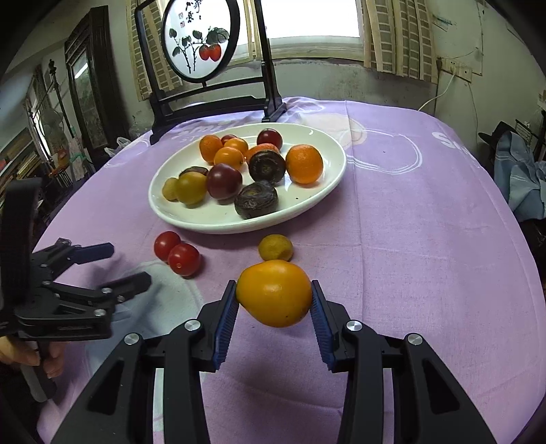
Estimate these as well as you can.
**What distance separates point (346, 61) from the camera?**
Around 69.1 centimetres

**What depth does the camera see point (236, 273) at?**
Around 17.8 centimetres

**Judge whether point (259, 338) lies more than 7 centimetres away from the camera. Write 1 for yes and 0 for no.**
1

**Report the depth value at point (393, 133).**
Around 31.2 centimetres

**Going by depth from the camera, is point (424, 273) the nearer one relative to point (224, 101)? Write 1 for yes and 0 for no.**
1

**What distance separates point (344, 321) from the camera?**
Around 7.9 centimetres

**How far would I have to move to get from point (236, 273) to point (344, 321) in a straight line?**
Around 11.7 centimetres

